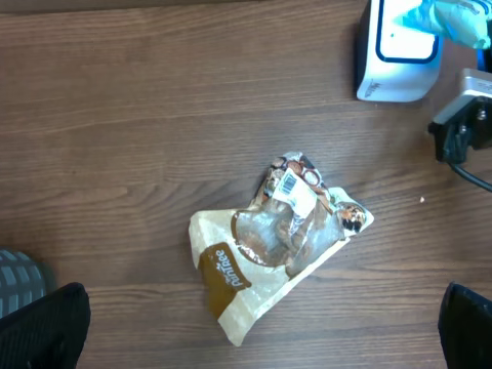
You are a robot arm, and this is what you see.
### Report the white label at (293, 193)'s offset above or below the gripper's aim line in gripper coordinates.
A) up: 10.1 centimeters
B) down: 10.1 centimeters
B)

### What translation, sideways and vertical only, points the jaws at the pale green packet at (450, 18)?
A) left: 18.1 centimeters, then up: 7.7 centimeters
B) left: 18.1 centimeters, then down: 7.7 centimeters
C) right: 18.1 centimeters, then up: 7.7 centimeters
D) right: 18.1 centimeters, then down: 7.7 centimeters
C)

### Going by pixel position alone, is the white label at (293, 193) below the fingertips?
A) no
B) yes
A)

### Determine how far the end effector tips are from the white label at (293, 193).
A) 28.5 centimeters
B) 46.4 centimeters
A)

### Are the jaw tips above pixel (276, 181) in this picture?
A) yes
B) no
B)

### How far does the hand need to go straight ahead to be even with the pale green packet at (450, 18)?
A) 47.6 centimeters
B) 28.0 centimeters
B)

